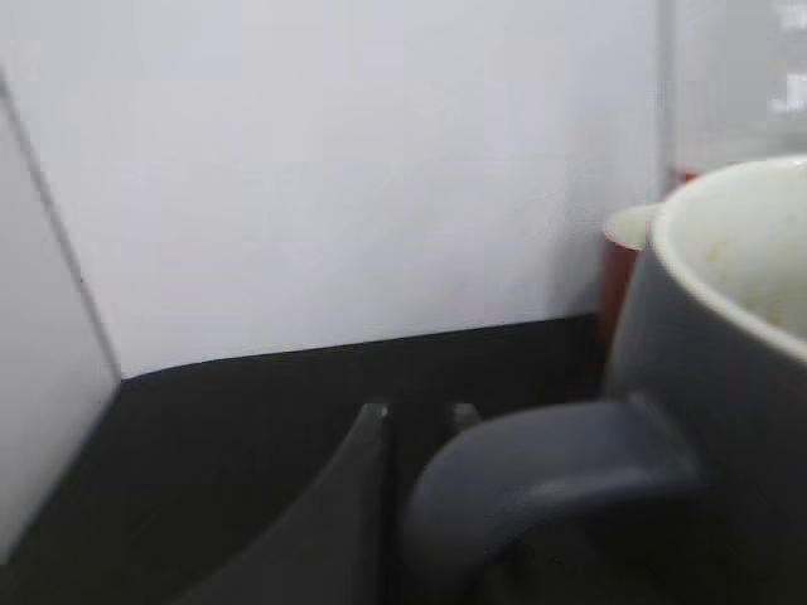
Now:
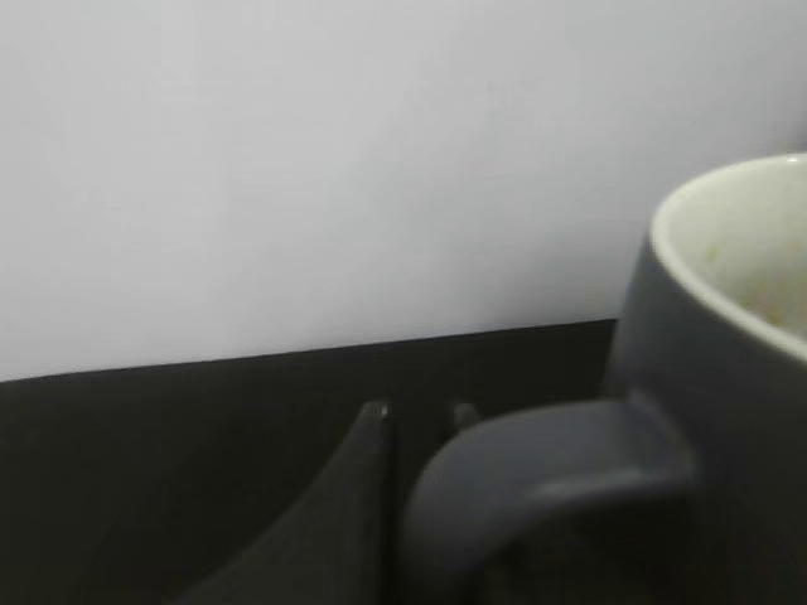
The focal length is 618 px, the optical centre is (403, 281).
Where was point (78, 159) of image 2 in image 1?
[229, 252]
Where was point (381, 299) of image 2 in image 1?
[368, 313]
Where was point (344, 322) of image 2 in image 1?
[350, 324]
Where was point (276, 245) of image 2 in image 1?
[316, 287]
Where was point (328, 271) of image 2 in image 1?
[341, 299]
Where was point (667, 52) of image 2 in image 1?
[491, 197]
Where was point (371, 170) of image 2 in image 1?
[359, 252]
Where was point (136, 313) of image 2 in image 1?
[250, 321]
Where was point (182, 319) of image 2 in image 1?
[271, 324]
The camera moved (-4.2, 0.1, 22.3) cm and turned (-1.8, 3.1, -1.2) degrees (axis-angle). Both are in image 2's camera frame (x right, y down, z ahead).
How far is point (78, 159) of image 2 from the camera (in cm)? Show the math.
In image 1: (229, 252)
Lens distortion: small
With the camera's turn undone = (229, 252) rotated by (1.8, -3.1, 1.2) degrees = (193, 228)
Parallax in x = 193 − 78 = 115 px
Pixels from centre = 193 − 403 = -210 px
Depth = (focal length × move right − pixels from centre × move ahead) / parallax = (618 × (-4.2) − (-210) × 22.3) / 115 = (-2595.6 − (-4683)) / 115 = 2087.4 / 115 = 18.2 cm
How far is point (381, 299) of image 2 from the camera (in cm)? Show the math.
In image 1: (368, 313)
Lens distortion: small
With the camera's turn undone = (368, 313) rotated by (1.8, -3.1, 1.2) degrees = (334, 293)
Parallax in x = 334 − 381 = -47 px
Pixels from centre = 334 − 403 = -69 px
Depth = (focal length × move right − pixels from centre × move ahead) / parallax = (618 × (-4.2) − (-69) × 22.3) / (-47) = (-2595.6 − (-1538.7)) / (-47) = -1056.9 / (-47) = 22.5 cm
